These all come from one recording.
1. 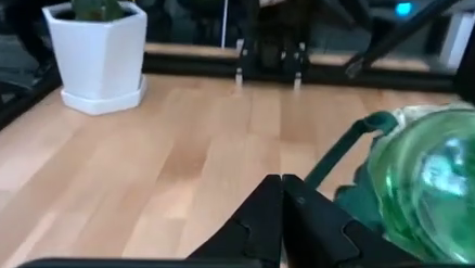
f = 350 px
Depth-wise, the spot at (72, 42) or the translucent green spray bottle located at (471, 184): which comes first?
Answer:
The translucent green spray bottle located at (471, 184) is in front.
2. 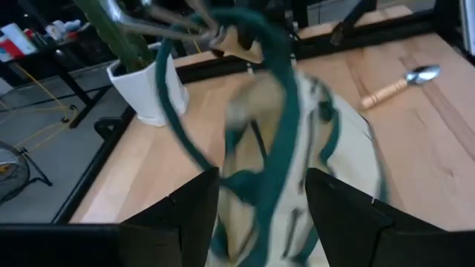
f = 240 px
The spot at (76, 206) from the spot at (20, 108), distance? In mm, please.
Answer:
The distance is about 4415 mm.
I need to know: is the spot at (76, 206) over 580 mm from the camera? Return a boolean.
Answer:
false
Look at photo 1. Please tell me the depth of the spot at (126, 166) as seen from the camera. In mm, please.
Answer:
435 mm, roughly.
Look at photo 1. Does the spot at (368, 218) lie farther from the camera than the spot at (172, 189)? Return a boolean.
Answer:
false
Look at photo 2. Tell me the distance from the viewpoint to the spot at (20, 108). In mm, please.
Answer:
Around 3615 mm.
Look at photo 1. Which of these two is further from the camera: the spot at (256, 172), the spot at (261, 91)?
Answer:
The spot at (261, 91) is further away.
